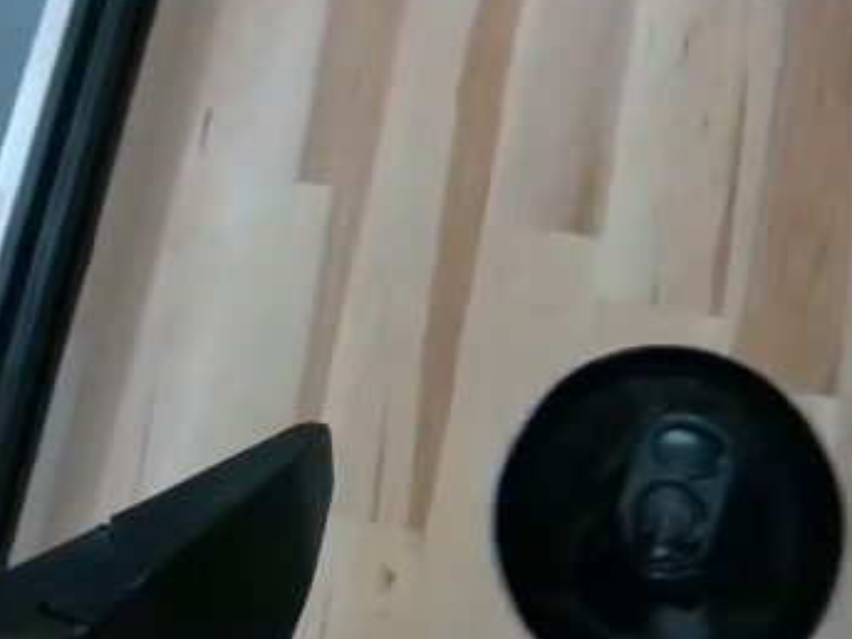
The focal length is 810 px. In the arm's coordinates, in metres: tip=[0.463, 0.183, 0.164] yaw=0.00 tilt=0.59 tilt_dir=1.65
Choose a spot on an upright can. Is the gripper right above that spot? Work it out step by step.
Upright can: at (667, 523)
Spot straight below the gripper: (606, 466)
Error right in the image ≈ 0.008 m
Error up in the image ≈ -0.008 m
Image right, in the arm's axes = (cos(yaw), sin(yaw)) = (cos(0.00), sin(0.00)) = (1.000, 0.000)
Image up, in the arm's axes = (-sin(yaw), cos(yaw)) = (0.000, 1.000)
Move = error right × image right + error up × image up = 0.008 × (1.000, 0.000) + (-0.008) × (0.000, 1.000) = (0.008, -0.008) m
Target = tip + move = (0.463, 0.183) + (0.008, -0.008) = (0.471, 0.175) m
Distance to move = √(0.008² + (-0.008)²) = 0.011 m
Lined up (within 0.02 m)? 0.011 < 0.02, so yes
